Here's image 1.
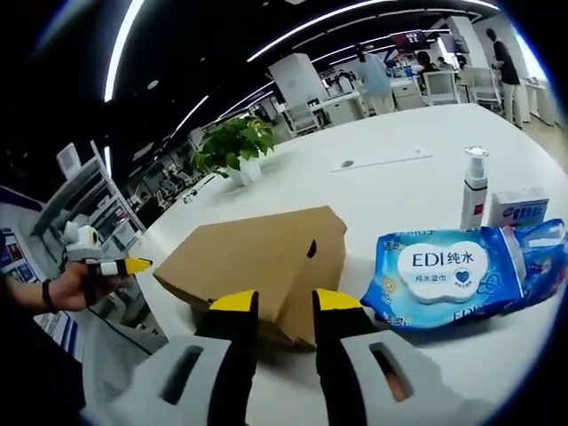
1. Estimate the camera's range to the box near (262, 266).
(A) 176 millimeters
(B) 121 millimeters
(A) 176 millimeters
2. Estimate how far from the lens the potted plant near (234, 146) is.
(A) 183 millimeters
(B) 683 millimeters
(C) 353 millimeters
(B) 683 millimeters
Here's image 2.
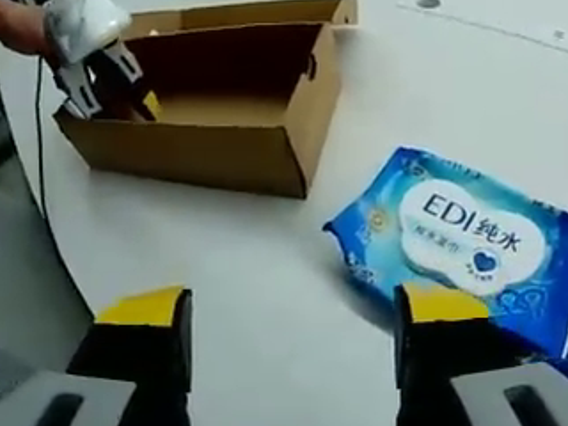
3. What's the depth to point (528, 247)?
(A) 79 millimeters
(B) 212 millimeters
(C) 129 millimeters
(B) 212 millimeters
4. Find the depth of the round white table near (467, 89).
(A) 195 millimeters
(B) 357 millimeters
(B) 357 millimeters
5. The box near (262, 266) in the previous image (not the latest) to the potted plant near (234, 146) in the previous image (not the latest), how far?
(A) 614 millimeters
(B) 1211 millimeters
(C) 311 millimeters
(A) 614 millimeters
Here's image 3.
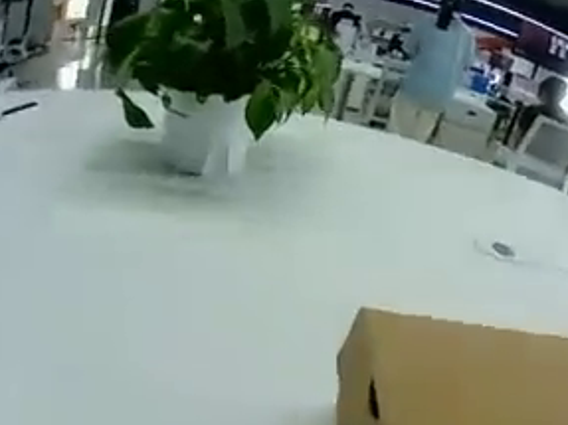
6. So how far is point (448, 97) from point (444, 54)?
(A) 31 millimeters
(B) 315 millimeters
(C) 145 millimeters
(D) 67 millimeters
(B) 315 millimeters
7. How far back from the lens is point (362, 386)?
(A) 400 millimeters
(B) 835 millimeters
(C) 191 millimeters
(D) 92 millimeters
(C) 191 millimeters
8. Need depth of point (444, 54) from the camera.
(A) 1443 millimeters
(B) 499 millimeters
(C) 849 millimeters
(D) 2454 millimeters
(D) 2454 millimeters
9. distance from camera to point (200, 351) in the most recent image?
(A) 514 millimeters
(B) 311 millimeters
(B) 311 millimeters
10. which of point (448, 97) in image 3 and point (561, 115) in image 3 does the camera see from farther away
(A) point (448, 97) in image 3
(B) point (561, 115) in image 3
(A) point (448, 97) in image 3
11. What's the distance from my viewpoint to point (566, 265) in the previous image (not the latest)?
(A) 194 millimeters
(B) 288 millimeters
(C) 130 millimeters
(A) 194 millimeters
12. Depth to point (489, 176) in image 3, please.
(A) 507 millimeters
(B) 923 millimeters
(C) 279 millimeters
(B) 923 millimeters
